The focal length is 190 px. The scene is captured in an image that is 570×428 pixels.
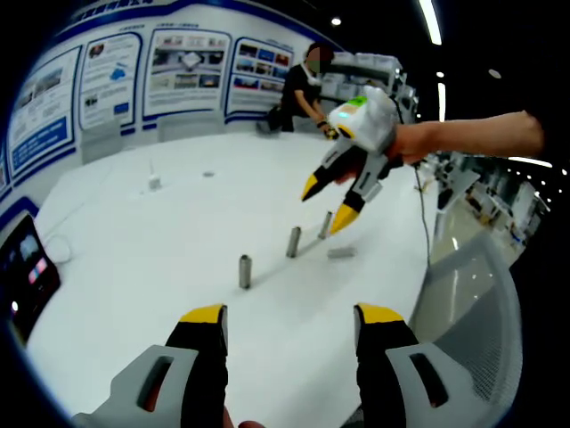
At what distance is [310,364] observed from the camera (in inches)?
6.59

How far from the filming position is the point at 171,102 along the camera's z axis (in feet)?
4.771

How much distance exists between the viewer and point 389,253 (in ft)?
1.164

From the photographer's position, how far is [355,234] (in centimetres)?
39.2

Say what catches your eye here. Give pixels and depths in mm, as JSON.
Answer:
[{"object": "pins", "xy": [245, 272], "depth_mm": 224}]

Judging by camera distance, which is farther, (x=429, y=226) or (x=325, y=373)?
(x=429, y=226)

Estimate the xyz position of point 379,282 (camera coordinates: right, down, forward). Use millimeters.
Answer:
(159, 110, 286)

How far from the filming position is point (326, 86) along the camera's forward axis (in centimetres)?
229.8

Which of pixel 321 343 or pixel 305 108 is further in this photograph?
pixel 305 108

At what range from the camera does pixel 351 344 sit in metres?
0.191

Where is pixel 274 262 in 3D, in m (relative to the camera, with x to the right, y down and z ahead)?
(-0.020, 0.070, 0.293)

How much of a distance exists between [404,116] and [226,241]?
360.9 centimetres

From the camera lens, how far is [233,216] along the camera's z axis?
0.375 meters

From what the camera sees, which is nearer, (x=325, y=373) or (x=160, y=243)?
(x=325, y=373)

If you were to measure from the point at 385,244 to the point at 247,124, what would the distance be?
2.486 meters

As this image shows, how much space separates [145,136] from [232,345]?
7.203ft

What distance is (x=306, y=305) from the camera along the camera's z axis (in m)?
0.236

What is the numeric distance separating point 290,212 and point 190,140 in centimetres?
80.2
